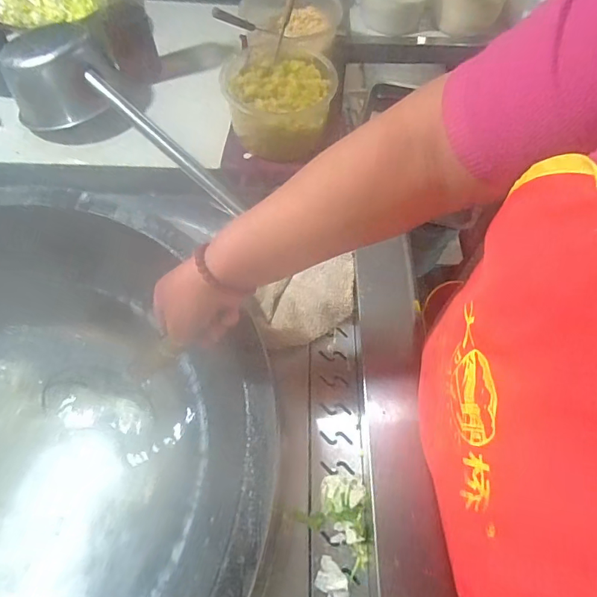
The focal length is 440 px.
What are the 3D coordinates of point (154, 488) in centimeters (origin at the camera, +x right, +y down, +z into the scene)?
(-17.7, 23.3, 55.5)

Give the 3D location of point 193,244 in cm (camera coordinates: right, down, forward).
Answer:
(-13.1, -6.8, 54.9)

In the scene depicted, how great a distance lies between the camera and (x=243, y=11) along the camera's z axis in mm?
824

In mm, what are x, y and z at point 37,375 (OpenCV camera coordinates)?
(-359, 105, 617)

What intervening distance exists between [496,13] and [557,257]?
78.4 cm

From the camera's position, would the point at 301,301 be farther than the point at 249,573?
Yes

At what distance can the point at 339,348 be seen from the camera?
0.558 meters

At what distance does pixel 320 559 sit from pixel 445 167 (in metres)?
0.396

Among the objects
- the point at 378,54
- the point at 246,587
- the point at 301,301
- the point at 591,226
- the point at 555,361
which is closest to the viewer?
the point at 591,226

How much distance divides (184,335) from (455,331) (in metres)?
0.246

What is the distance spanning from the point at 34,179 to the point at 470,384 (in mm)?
632

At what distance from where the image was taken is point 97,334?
661mm

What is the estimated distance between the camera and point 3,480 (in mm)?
565

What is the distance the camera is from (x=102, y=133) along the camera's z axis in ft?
2.052

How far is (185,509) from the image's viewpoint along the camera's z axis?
525mm

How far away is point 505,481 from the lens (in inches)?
9.60

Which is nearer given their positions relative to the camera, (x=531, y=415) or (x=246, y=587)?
(x=531, y=415)

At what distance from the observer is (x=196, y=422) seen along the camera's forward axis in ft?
1.886

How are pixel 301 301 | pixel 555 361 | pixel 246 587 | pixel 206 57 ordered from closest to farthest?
pixel 555 361
pixel 246 587
pixel 301 301
pixel 206 57

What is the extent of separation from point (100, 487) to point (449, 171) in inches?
21.20

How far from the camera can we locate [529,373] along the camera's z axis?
0.738ft

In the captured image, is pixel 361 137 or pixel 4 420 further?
pixel 4 420

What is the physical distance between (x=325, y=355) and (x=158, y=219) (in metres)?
0.272
